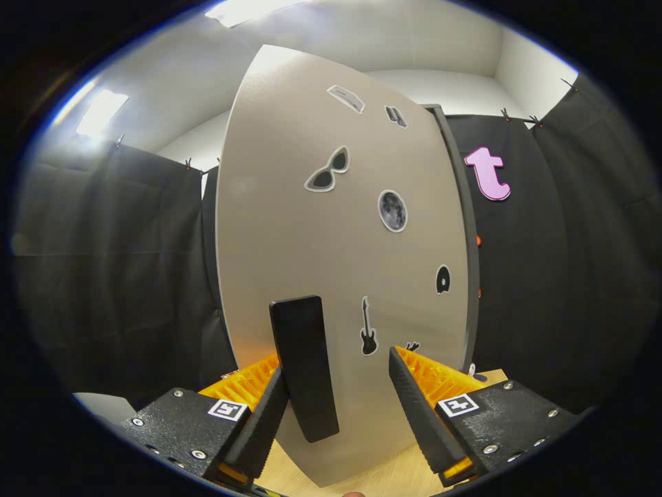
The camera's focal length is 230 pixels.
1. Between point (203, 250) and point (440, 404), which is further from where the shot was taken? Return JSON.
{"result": "point (203, 250)"}
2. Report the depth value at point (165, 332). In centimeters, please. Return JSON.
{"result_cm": 83.4}
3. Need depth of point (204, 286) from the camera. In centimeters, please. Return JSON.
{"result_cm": 113.9}
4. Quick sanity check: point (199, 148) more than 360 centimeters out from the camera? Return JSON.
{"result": false}
